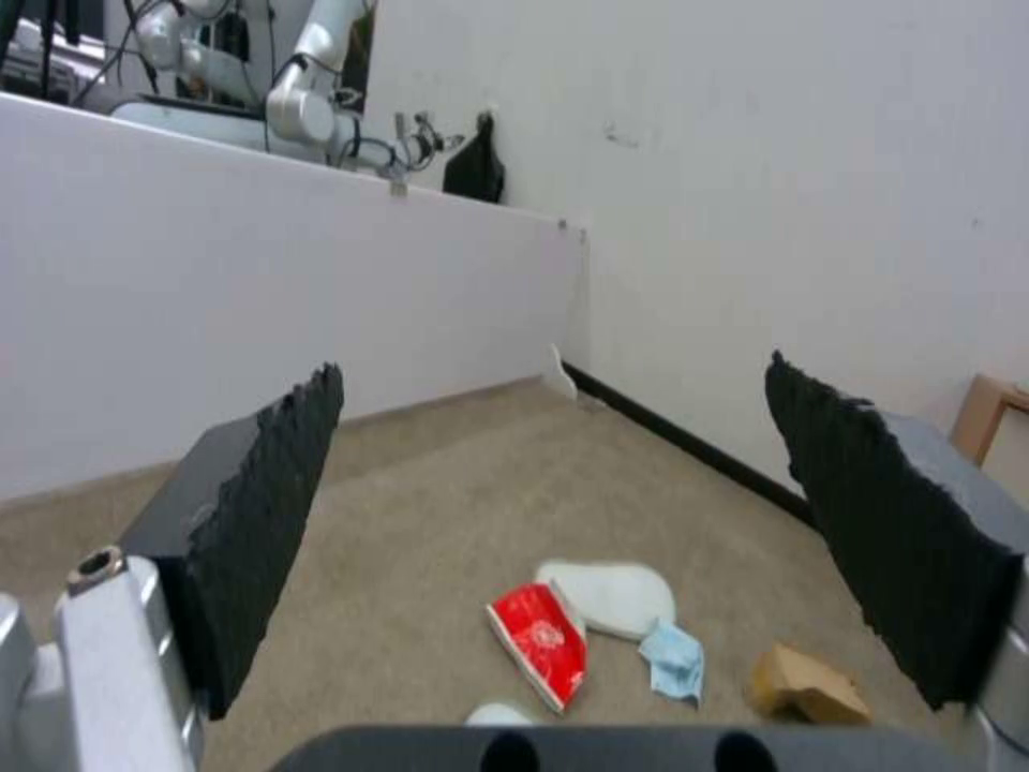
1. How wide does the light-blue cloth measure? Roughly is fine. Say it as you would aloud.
Ten centimetres
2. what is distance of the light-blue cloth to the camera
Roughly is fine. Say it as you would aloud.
Eighty-one centimetres
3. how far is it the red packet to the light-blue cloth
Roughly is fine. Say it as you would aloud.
Twenty-two centimetres
